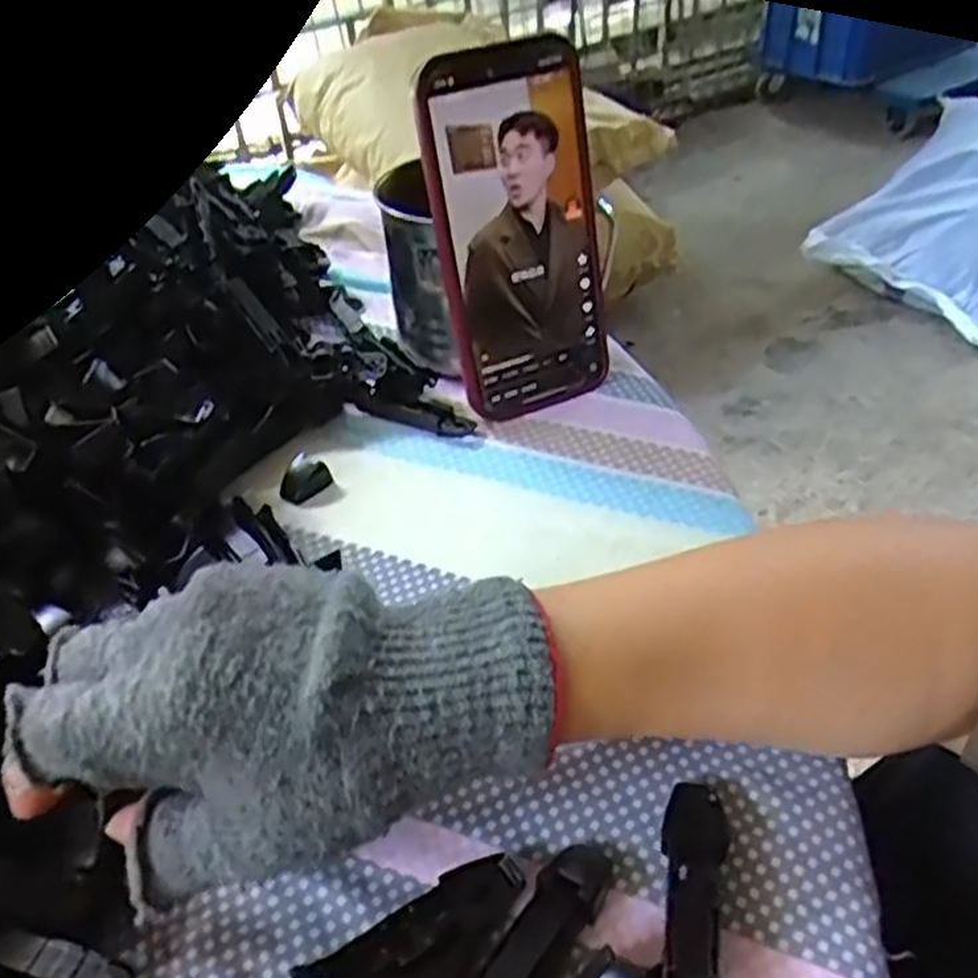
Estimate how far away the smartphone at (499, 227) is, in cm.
39.9
